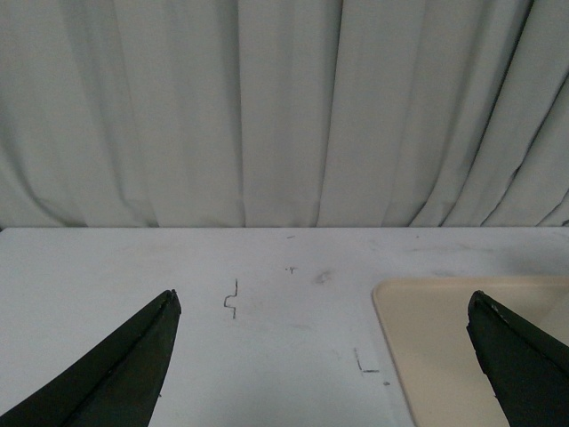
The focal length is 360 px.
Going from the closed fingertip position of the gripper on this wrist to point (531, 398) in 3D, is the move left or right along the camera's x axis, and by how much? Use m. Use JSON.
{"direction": "right", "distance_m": 0.046}

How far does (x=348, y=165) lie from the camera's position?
0.51 meters

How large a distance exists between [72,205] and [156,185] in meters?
0.15

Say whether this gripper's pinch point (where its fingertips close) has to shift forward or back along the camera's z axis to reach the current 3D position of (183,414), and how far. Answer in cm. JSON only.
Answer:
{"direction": "forward", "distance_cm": 22.4}

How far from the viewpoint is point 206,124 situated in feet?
1.53

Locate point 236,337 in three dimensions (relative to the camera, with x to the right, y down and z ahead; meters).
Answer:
(-0.055, 0.136, 0.405)

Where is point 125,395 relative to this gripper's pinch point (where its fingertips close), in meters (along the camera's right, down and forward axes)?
(-0.042, 0.016, -0.028)

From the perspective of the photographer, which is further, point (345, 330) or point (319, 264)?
point (319, 264)

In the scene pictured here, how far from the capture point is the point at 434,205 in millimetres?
575

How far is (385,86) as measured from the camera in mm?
446

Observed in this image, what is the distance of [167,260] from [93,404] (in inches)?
18.94

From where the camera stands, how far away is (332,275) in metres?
0.50

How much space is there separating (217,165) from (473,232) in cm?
44.8

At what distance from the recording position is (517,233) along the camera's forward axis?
0.61 metres

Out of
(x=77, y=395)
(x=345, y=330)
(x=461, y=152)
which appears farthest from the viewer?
(x=461, y=152)

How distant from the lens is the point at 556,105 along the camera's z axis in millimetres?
477

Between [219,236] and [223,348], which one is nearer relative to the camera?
[223,348]

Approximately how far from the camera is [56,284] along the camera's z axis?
47.5 centimetres

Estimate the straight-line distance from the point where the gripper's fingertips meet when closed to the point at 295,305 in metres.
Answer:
0.36

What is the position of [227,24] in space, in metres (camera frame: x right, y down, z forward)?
(-0.065, -0.222, 0.403)

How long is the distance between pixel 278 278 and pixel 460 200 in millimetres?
321

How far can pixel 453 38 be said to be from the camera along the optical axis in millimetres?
430

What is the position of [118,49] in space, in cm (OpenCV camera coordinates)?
(-19.5, -20.0, 41.5)

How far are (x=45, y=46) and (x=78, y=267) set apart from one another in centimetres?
28.7

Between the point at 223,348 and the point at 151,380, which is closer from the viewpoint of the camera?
the point at 151,380

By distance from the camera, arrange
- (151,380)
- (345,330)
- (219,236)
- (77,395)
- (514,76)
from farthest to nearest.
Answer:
(219,236) > (514,76) > (345,330) > (151,380) > (77,395)

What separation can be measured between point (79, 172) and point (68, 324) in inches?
8.31
